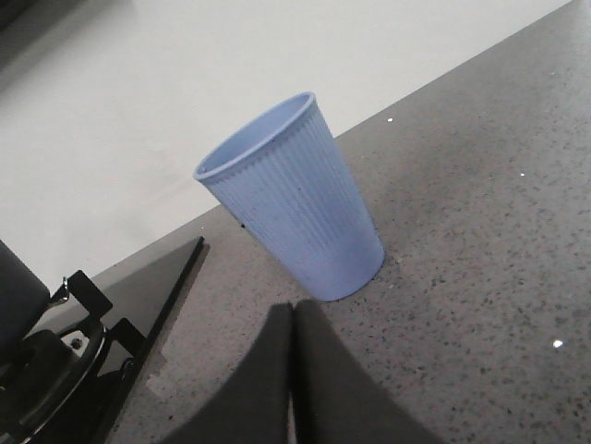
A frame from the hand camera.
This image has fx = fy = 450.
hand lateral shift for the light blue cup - left by 0.1 inches
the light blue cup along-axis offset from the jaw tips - 4.7 inches
